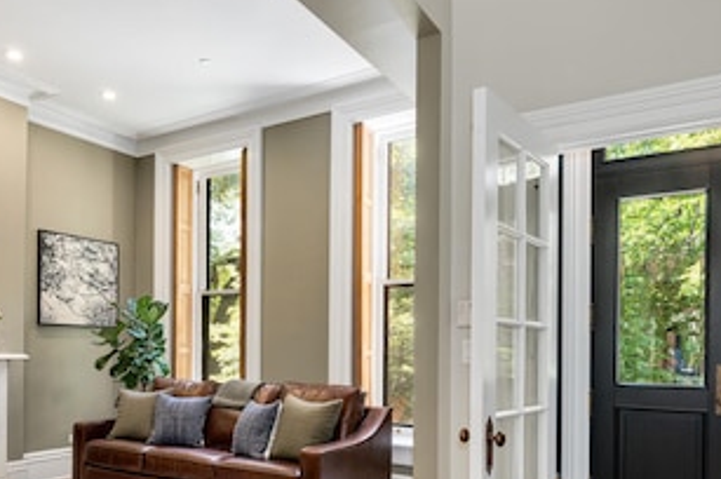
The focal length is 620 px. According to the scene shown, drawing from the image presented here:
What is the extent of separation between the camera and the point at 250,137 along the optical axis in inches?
219

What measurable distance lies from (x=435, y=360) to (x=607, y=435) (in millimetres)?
1531

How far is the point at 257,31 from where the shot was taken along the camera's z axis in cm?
425

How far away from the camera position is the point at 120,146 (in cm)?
609

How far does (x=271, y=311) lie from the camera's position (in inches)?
206

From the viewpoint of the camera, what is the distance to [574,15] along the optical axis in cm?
303

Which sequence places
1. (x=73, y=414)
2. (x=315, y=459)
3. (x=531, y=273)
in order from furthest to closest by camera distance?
(x=73, y=414) > (x=315, y=459) > (x=531, y=273)

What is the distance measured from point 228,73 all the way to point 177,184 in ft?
5.31

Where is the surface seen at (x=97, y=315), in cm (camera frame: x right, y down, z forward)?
(-248, 73, 560)

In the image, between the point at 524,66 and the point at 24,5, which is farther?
the point at 24,5

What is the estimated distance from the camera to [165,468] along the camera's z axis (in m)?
3.86

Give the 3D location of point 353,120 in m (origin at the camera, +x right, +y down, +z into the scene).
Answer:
(-0.09, -0.89, 5.12)

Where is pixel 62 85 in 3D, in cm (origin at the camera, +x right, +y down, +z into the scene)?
(-240, -120, 502)

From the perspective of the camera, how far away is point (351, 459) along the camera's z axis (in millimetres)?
3606

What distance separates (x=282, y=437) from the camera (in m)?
3.79

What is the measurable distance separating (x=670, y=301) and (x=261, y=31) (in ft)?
9.90

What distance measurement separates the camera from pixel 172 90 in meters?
5.15

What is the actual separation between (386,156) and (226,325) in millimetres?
2125

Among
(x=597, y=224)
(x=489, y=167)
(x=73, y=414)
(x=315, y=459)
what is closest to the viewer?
(x=489, y=167)

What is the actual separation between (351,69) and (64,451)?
4048 mm

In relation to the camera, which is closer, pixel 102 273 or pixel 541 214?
pixel 541 214

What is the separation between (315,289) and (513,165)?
2677 mm

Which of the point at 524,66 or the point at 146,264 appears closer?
the point at 524,66
